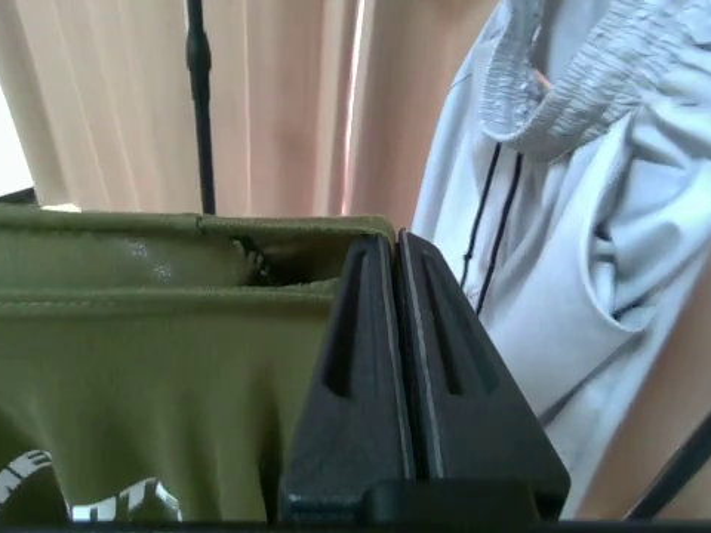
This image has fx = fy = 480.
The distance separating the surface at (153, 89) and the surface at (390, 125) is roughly 0.589 metres.
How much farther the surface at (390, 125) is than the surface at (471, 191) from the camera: 0.175 metres.
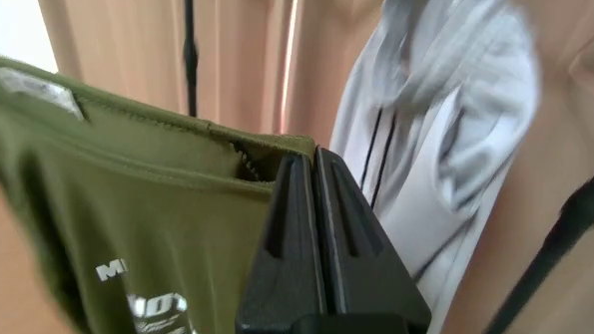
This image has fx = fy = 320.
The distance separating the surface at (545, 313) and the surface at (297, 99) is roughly 0.690 metres.
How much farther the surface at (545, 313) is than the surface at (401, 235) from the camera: 0.334 metres.
